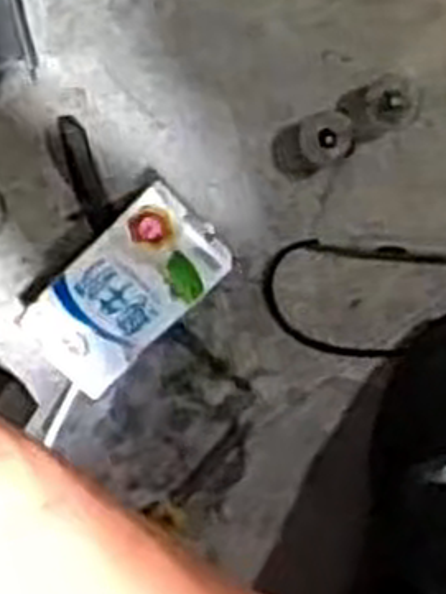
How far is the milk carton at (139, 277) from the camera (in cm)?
73.9
